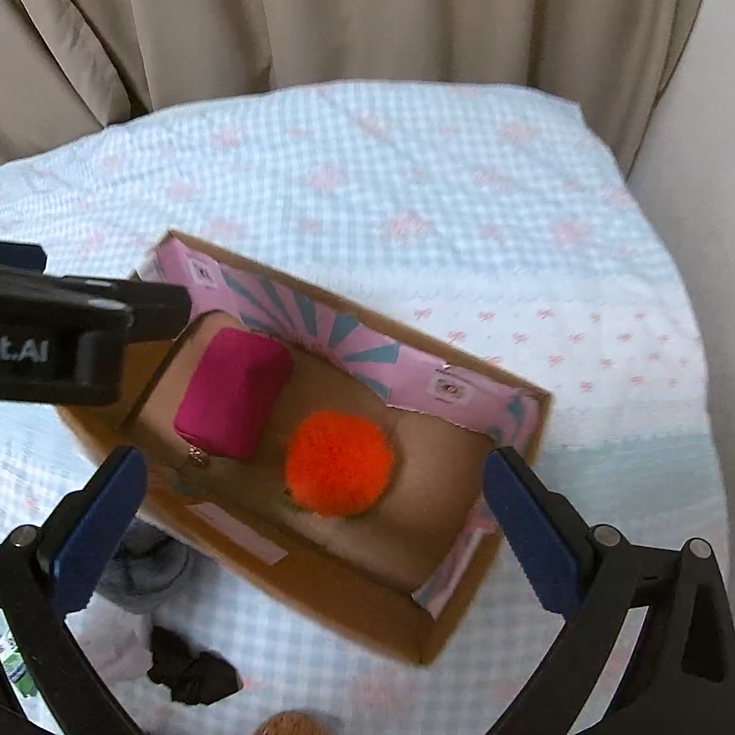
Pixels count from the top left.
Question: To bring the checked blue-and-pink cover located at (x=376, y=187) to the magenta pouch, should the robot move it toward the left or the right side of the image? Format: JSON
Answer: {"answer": "left"}

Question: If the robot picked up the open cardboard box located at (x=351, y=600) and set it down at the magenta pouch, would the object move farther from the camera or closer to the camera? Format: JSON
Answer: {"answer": "farther"}

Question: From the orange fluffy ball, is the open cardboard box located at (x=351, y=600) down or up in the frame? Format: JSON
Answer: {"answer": "down"}

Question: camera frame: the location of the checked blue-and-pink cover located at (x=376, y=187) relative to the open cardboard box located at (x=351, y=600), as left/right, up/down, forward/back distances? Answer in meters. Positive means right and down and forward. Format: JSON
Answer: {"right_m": 0.049, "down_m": -0.313, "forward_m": 0.229}

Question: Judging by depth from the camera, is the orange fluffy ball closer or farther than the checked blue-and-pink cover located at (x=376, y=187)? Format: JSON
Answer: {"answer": "closer"}

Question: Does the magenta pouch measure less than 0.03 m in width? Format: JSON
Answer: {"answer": false}

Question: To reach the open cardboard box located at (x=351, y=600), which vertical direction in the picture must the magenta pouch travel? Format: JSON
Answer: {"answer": "down"}

